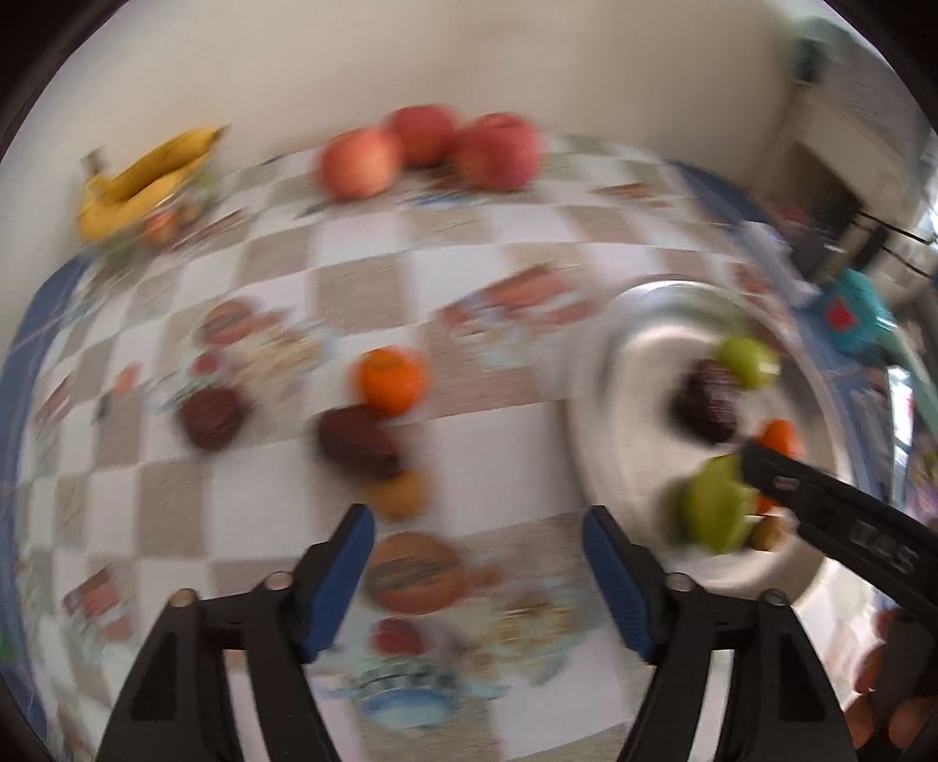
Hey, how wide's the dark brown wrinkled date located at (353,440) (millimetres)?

24

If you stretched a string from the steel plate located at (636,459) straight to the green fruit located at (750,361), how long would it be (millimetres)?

107

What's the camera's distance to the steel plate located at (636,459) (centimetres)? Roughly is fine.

18

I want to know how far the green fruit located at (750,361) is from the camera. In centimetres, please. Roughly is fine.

18

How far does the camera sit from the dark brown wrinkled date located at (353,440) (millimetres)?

141

